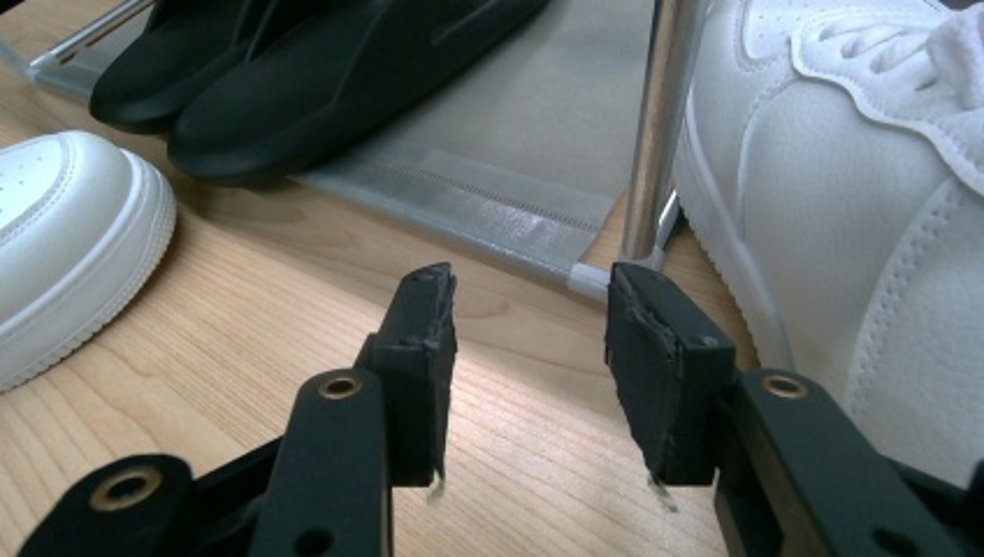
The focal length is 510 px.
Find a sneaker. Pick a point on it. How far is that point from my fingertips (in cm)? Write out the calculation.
Where the fingertips would meet: at (530, 307), depth ≈ 11.2 cm
Sneaker: at (87, 200), depth ≈ 21.6 cm
Forward = object depth − fingertip depth = 21.6 − 11.2 = 10.4 cm
Right of the fingertips ≈ -18.3 cm
Down from the fingertips ≈ -4.0 cm
Distance = √(forward² + right² + down²) = √(10.4² + (-18.3)² + (-4.0)²) = 21.4 cm
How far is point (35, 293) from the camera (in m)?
0.204
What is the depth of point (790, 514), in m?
0.054
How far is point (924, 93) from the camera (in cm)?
9.8
